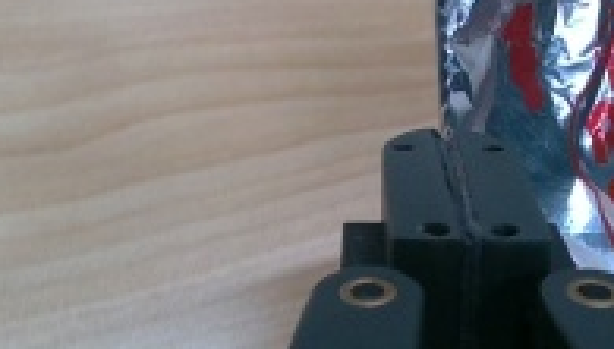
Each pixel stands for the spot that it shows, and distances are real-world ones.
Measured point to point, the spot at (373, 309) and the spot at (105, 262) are 10 centimetres apart.
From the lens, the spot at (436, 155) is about 11 centimetres away.
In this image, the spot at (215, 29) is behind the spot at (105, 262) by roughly 5 centimetres.
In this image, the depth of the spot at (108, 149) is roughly 18 centimetres.
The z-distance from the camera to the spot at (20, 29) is 20 centimetres.
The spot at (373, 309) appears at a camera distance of 7 centimetres.
